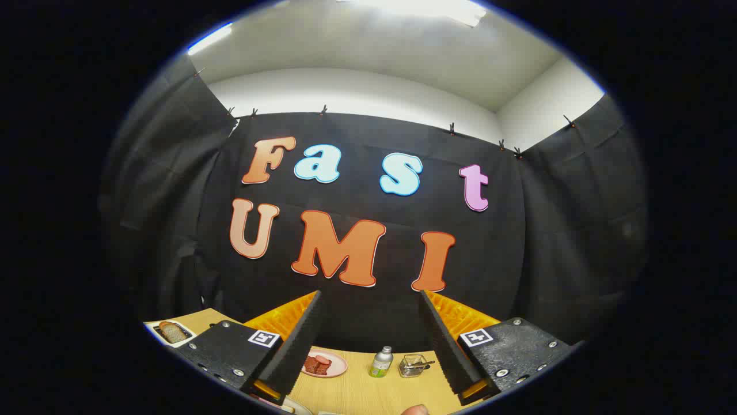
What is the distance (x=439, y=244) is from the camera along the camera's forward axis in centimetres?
74.7

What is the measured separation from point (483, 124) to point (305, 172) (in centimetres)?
226.9

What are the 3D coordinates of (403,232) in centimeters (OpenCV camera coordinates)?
(12.4, 8.2, 76.3)

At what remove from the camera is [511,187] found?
877mm

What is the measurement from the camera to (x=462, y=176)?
2.894 feet

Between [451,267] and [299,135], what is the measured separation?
1.142m

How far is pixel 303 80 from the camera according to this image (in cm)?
174.8

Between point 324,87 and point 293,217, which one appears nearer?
point 293,217

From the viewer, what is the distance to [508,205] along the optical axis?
0.833 m

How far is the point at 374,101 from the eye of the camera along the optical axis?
1.723 m

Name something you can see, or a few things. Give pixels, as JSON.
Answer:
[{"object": "white tray", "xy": [156, 328]}]

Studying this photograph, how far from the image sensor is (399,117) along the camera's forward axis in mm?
1693

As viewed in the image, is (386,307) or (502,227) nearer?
(386,307)

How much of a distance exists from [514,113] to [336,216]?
2714 millimetres

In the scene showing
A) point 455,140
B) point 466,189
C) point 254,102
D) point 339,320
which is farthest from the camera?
point 254,102

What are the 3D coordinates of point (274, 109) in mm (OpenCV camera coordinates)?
(-1107, -1360, 1584)

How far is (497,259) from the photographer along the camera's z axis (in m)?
0.733

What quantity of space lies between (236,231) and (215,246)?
0.671 feet
